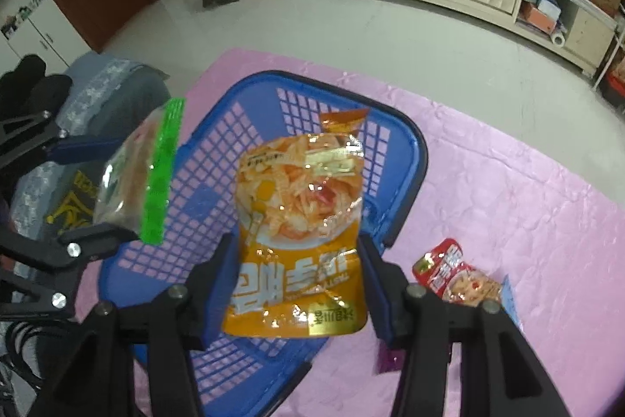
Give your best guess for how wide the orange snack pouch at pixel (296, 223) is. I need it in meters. 0.060
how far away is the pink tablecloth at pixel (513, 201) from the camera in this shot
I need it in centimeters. 23.5
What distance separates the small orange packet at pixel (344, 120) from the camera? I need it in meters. 0.181
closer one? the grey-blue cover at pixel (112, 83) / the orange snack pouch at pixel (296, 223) orange snack pouch
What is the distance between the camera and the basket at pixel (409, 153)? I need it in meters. 0.163
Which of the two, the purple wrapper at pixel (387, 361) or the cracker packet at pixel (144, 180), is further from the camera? purple wrapper
